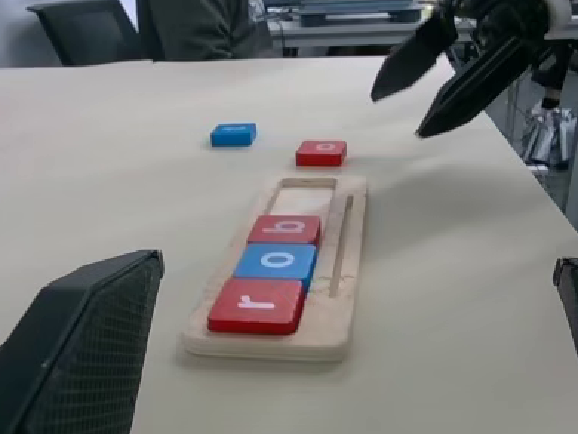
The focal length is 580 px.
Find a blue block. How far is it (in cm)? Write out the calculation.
Pixel: (227, 135)
Endpoints: (211, 134), (255, 134)
Size in pixels = 255 - 211 = 44 px
Actual size: about 3.2 cm
Depth = focal length * actual size / size in pixels = 580 * 3.2 / 44 = 42.2 cm
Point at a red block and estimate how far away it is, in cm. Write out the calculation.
Pixel: (251, 305)
Endpoints: (214, 305), (302, 308)
Size in pixels = sqrt((302 - 214)^2 + (308 - 305)^2) = 88 px
Actual size: about 3.1 cm
Depth = focal length * actual size / size in pixels = 580 * 3.1 / 88 = 20.4 cm
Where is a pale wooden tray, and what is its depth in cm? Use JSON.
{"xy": [323, 338], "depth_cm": 19.4}
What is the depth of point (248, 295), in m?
0.209
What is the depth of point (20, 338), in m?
0.066
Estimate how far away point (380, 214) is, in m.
0.301
